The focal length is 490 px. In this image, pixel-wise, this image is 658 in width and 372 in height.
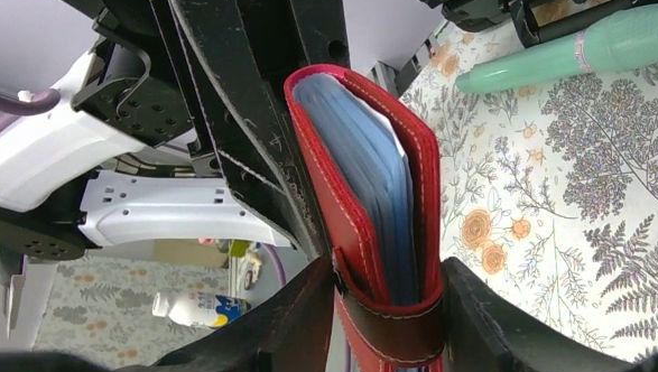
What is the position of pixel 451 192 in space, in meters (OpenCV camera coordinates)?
(0.132, 0.007, 0.510)

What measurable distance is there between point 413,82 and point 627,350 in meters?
0.434

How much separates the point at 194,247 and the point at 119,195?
86.01 inches

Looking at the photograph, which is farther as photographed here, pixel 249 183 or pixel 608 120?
pixel 608 120

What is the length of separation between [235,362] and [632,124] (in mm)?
374

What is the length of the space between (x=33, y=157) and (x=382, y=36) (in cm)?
48.3

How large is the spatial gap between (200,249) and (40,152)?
2.295m

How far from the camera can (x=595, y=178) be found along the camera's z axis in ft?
1.180

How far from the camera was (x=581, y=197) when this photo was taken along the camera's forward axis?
0.366m

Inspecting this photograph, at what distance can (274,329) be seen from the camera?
0.088m

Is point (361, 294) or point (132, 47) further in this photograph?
point (132, 47)

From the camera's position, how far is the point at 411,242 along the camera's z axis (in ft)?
0.380

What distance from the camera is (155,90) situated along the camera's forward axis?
30.1 cm

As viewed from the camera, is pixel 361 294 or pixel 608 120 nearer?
pixel 361 294

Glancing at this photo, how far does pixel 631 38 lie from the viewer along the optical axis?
0.323 metres

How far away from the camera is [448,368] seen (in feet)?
0.438

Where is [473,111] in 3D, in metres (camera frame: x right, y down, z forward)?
(0.158, -0.081, 0.516)

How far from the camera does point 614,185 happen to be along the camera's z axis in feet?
1.127

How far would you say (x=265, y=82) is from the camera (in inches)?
7.18

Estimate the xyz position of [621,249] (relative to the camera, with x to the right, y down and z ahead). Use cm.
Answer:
(21.1, 4.5, 32.4)

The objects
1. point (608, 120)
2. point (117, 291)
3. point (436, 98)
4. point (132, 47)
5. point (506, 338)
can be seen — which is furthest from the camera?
point (117, 291)

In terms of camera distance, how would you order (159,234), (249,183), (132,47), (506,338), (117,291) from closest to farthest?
(506,338) → (249,183) → (132,47) → (159,234) → (117,291)

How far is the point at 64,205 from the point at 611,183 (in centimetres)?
47.2
